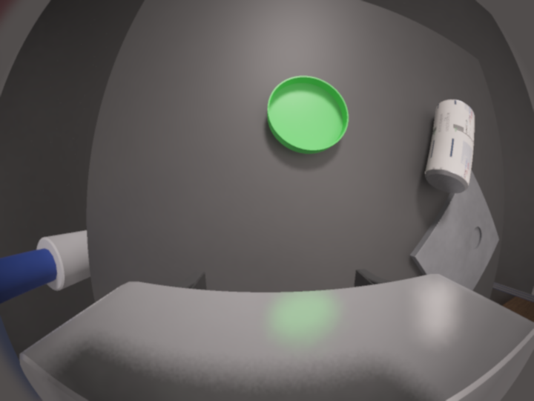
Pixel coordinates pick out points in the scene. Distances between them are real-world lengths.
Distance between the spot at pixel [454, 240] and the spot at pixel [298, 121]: 11.5 in
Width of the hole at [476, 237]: 1.5 in
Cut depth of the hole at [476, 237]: 0.2 in
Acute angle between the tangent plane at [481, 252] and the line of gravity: 90°
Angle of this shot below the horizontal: 88°
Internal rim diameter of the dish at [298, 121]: 3.6 in
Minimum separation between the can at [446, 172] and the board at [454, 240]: 0.7 in
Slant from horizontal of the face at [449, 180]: 89°
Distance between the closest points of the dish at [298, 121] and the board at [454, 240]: 7.2 in
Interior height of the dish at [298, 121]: 0.6 in
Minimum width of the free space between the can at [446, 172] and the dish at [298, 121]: 4.9 in
